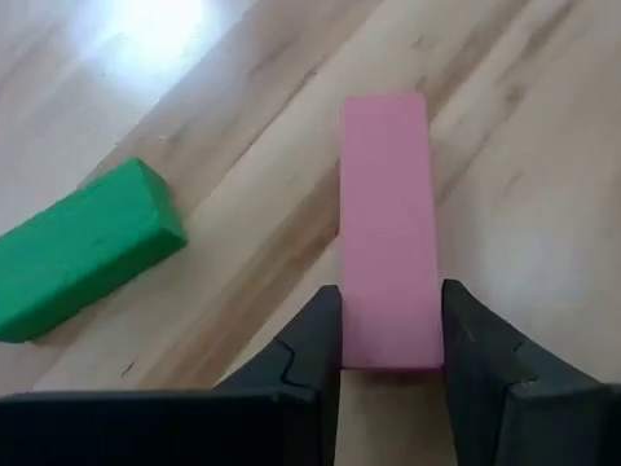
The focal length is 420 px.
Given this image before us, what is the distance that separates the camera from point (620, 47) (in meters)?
0.110

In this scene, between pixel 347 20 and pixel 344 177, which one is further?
pixel 347 20

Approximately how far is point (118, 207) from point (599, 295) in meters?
0.128

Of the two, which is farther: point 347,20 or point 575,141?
point 347,20

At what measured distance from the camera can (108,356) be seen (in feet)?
0.401

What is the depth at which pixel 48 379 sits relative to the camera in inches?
4.92

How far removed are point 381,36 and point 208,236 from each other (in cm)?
8.2

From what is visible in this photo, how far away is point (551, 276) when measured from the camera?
0.321 feet

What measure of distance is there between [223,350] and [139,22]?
0.125 metres

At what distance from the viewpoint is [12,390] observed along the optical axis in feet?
0.417

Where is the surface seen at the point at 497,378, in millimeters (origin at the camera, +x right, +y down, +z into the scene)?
(29, 23, 62)

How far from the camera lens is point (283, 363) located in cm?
6.8

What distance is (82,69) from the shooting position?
0.527 ft

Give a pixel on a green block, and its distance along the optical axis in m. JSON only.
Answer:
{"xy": [71, 267], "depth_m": 0.120}

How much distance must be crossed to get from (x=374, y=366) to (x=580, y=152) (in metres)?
0.078

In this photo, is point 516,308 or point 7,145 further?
point 7,145

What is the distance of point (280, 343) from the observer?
0.244 ft

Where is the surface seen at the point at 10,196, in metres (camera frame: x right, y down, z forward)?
(-0.101, -0.012, 0.150)
